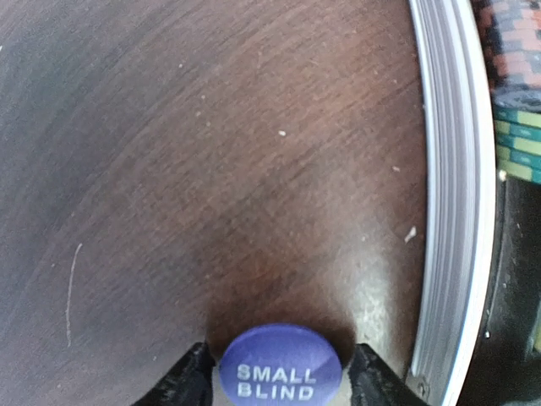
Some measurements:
Looking through the camera, point (x=106, y=108) is about 0.088 meters away.
The camera depth at point (x=366, y=255) is 0.093 meters.
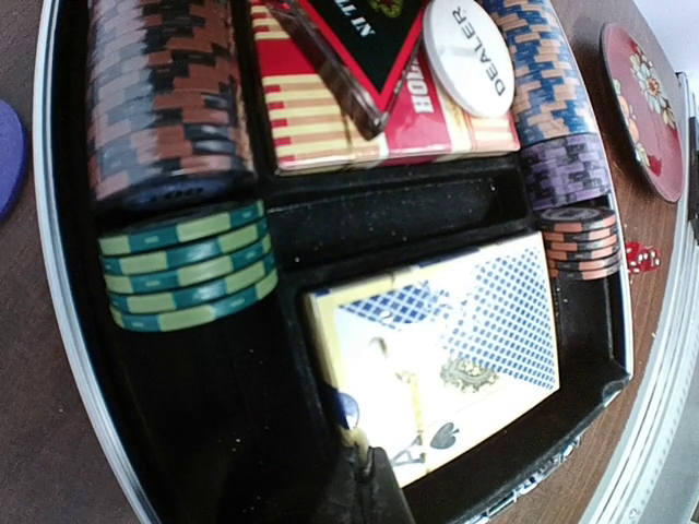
Looking through the camera, point (x=350, y=255) is about 0.110 meters away.
The camera depth at point (x=544, y=431) is 0.117 meters.
